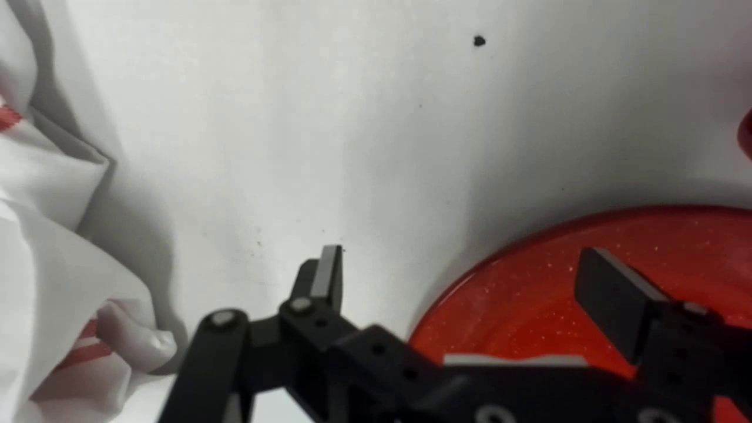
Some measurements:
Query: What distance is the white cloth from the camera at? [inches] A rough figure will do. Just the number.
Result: 9
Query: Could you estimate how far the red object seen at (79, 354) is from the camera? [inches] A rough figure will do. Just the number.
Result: 9
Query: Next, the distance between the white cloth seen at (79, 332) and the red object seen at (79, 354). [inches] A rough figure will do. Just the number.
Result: 1
